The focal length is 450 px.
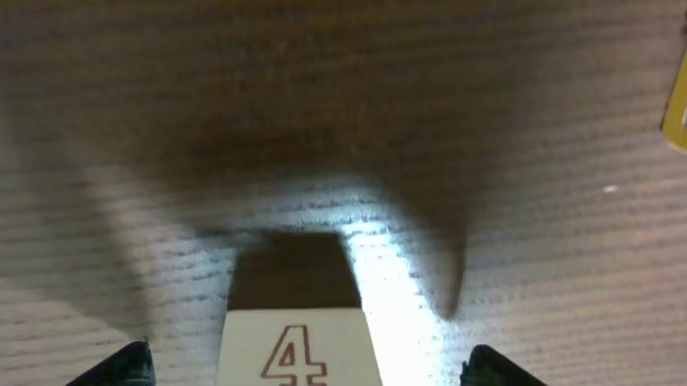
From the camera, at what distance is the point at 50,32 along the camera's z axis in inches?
2.71

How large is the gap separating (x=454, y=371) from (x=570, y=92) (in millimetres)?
70

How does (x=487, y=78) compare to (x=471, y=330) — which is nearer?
(x=487, y=78)

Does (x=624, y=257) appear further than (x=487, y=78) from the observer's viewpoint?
Yes

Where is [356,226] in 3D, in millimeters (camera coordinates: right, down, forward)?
(2, 7, 91)

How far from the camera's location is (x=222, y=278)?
0.304 feet

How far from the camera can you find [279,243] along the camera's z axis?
91 millimetres

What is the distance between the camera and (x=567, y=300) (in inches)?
4.22

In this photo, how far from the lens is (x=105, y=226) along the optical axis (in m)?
0.084

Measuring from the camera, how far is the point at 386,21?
0.075 m

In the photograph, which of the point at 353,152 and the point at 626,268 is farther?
the point at 626,268

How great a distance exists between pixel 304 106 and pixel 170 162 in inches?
1.04

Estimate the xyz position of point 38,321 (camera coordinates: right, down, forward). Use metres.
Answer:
(-0.066, 0.028, 0.092)

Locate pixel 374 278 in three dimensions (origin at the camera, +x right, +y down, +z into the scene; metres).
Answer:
(0.006, 0.018, 0.097)

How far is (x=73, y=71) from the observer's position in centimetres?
7.2

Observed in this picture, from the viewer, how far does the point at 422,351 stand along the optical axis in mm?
109

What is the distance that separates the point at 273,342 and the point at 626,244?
7.9 cm

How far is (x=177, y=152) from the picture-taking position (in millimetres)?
80

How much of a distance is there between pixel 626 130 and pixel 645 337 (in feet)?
0.192

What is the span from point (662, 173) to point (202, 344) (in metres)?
0.103

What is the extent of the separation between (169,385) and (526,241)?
0.088m
